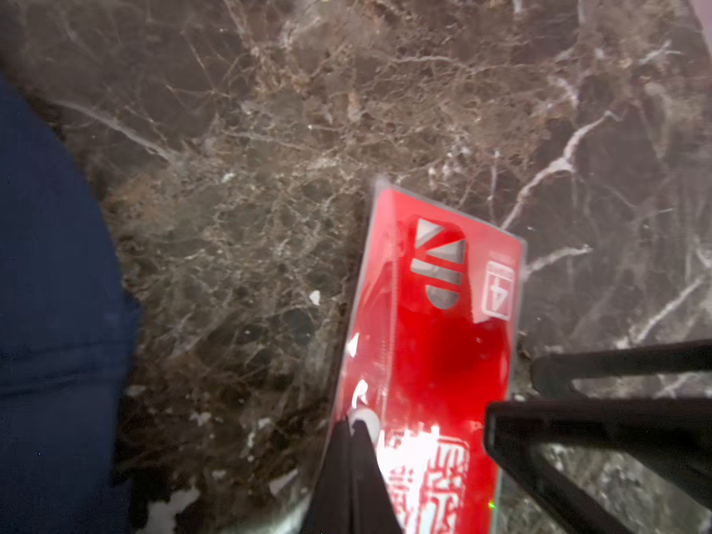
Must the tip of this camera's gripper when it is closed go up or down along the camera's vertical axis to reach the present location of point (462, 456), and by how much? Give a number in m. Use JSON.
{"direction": "down", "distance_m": 0.020}

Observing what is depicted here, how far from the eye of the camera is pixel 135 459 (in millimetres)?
88

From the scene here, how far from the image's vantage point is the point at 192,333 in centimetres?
9.7

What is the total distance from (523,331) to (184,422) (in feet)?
0.484

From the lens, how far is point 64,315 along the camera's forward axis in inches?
2.49

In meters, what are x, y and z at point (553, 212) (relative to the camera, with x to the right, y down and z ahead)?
(0.106, -0.027, 0.162)

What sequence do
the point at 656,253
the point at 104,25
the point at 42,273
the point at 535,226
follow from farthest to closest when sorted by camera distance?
the point at 656,253 > the point at 535,226 > the point at 104,25 > the point at 42,273

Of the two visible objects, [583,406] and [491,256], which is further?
[491,256]

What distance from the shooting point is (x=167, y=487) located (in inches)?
3.58

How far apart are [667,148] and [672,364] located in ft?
0.559

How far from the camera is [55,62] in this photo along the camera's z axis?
89 millimetres

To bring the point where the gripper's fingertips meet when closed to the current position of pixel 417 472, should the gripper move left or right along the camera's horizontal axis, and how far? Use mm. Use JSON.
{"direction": "right", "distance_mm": 26}

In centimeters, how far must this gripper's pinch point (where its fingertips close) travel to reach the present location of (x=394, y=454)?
2.8

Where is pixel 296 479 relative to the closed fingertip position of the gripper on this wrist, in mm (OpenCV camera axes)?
(-18, 19, 11)

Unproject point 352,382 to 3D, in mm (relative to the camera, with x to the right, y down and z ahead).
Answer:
(-2, 40, 111)

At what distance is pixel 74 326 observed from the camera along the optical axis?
64 millimetres

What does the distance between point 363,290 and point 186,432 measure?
0.240ft

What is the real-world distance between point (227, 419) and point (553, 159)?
19.4 cm

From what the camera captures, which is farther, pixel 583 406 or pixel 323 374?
pixel 323 374

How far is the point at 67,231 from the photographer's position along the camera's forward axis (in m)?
0.068

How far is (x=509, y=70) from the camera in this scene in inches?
6.25

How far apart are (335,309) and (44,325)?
0.258 feet

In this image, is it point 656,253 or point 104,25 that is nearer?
point 104,25

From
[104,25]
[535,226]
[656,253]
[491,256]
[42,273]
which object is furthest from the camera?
[656,253]

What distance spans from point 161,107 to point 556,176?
18.7 cm

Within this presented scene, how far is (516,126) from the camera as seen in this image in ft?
0.516

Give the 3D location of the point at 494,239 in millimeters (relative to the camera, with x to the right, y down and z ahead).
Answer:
(63, -12, 137)
